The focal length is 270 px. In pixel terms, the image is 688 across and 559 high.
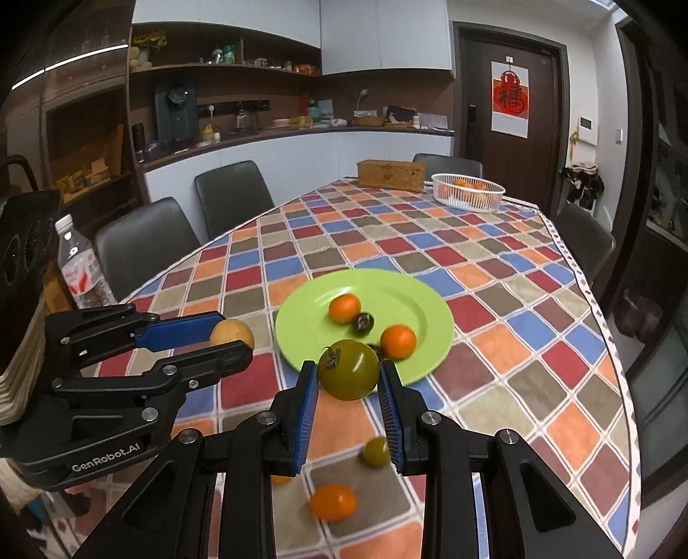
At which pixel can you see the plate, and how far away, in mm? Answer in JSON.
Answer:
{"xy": [387, 293], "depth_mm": 382}

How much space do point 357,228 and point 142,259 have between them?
0.712 m

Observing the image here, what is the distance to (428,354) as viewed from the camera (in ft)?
0.896

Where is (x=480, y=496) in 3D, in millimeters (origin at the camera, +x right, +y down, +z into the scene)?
(113, 171, 158)

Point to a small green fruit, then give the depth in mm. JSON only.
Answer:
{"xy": [375, 452], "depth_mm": 185}

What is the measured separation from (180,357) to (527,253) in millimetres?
652

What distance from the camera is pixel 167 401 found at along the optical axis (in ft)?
0.260

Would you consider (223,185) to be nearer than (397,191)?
No

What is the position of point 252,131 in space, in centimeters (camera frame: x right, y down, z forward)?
(-64.4, -110.3, 144.4)

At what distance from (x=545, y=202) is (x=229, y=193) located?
94.70 inches

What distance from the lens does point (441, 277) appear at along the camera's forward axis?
1.403 ft

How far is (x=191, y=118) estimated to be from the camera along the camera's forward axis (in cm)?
105.2

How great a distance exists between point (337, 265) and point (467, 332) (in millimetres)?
251

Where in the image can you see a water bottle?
(80, 267)

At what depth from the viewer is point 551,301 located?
14.26 inches

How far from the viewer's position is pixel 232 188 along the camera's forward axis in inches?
41.73

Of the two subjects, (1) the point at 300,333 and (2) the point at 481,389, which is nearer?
(2) the point at 481,389

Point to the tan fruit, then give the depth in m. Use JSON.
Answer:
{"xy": [230, 332], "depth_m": 0.136}

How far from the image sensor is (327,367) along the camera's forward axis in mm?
111

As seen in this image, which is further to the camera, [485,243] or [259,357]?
[485,243]

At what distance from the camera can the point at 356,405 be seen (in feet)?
0.806
